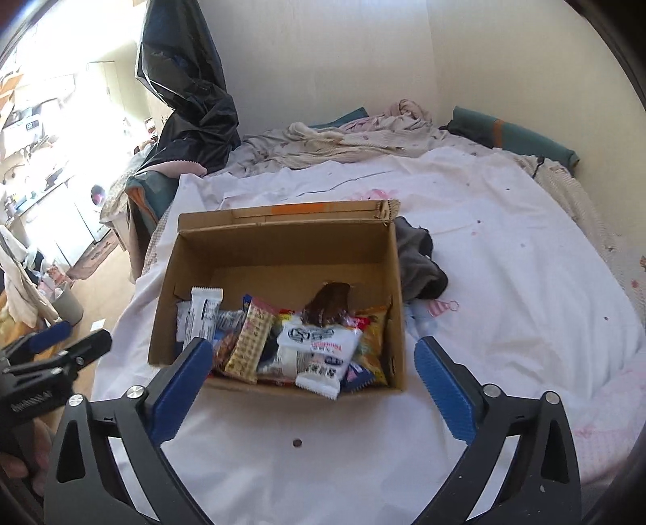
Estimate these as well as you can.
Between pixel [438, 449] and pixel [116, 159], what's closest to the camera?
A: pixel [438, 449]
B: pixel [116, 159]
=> A: pixel [438, 449]
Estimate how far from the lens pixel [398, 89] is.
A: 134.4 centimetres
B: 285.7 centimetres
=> A: 134.4 centimetres
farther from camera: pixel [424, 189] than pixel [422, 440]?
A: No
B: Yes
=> B: Yes
